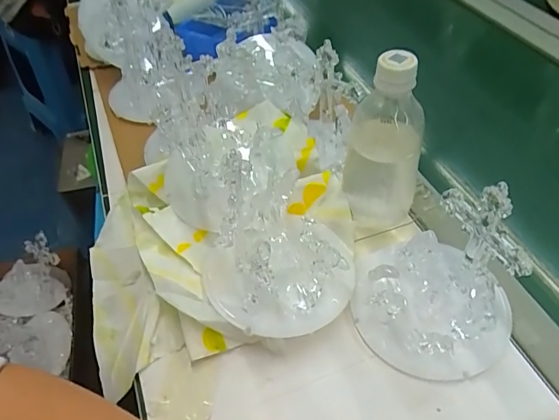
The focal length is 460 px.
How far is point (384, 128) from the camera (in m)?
0.371
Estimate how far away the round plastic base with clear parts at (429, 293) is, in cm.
34.7
